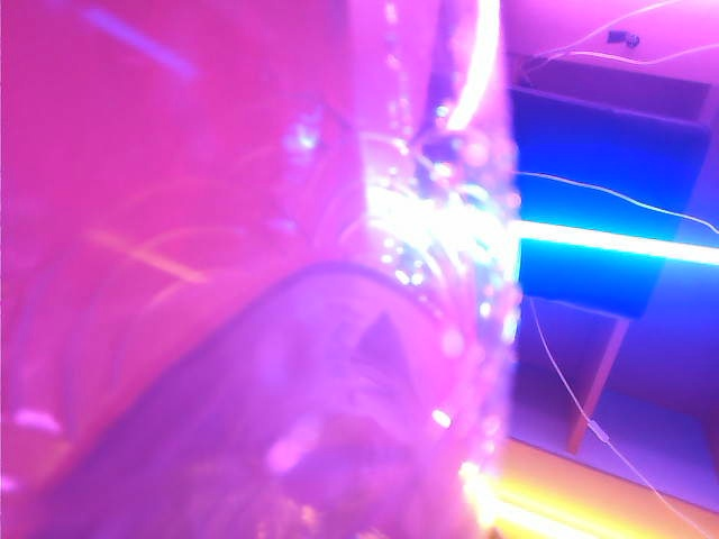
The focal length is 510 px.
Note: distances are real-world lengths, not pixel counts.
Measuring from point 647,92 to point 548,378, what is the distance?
0.863 meters

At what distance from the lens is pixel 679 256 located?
975 mm

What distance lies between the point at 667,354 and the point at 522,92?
882 millimetres

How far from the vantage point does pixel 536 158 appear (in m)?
0.990

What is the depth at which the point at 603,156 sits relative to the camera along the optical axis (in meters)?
0.952

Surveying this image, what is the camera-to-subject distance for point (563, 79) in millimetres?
1069

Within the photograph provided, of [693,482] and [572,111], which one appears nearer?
[572,111]

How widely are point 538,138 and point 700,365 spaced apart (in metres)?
0.864

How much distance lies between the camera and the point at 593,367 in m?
1.286

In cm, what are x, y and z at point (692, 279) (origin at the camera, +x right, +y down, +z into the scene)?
(81.1, 2.8, 127.5)

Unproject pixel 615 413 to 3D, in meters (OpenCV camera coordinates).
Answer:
(0.712, 0.417, 1.469)

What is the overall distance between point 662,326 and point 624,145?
64.8 cm

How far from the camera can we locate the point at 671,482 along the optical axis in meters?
1.325

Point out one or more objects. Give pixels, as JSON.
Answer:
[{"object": "bottle", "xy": [337, 336]}]

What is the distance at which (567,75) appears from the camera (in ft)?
3.491

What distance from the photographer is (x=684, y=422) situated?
1454 millimetres

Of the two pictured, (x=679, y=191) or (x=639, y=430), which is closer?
(x=679, y=191)
